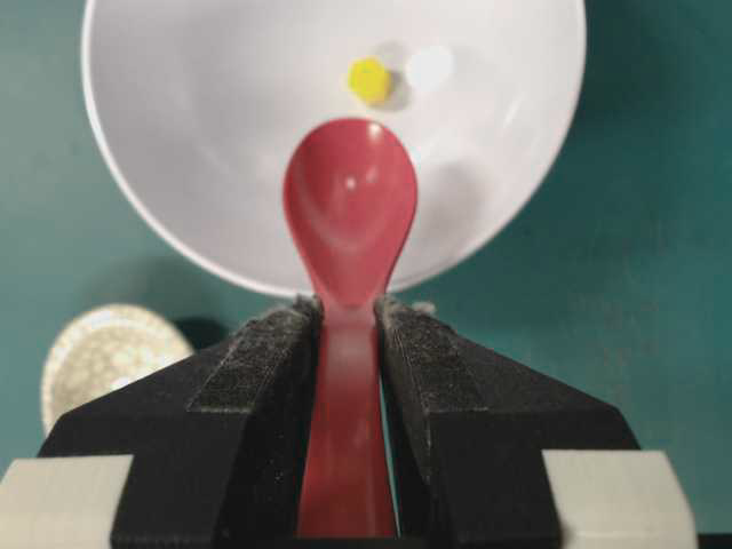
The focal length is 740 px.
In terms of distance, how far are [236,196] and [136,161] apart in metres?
0.037

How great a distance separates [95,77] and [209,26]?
0.051m

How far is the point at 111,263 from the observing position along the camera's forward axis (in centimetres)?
30.7

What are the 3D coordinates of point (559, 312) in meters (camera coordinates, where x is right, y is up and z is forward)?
(0.076, -0.010, 0.285)

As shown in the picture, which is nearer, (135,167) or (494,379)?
(494,379)

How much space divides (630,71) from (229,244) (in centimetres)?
16.4

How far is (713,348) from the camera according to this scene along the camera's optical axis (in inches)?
10.96

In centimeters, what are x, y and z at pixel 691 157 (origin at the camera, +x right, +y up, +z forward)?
(12.4, 4.8, 27.8)

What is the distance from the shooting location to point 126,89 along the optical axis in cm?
24.5

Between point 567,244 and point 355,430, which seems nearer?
point 355,430

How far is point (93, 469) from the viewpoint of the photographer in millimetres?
76

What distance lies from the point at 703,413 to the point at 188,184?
8.13 inches

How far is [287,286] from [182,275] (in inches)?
3.60

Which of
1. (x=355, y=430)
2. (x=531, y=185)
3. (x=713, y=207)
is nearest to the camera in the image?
(x=355, y=430)

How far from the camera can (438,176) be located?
0.264m

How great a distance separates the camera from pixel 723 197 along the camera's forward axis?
0.277m

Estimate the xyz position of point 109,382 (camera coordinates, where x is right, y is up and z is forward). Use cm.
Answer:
(-10.2, -3.9, 30.0)

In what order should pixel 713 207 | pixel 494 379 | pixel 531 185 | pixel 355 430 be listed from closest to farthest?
pixel 494 379, pixel 355 430, pixel 531 185, pixel 713 207

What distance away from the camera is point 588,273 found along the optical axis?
0.930ft

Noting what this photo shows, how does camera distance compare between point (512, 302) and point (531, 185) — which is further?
point (512, 302)

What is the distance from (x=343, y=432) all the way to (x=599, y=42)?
20.5 centimetres

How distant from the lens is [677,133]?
279 mm

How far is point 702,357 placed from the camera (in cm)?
27.9
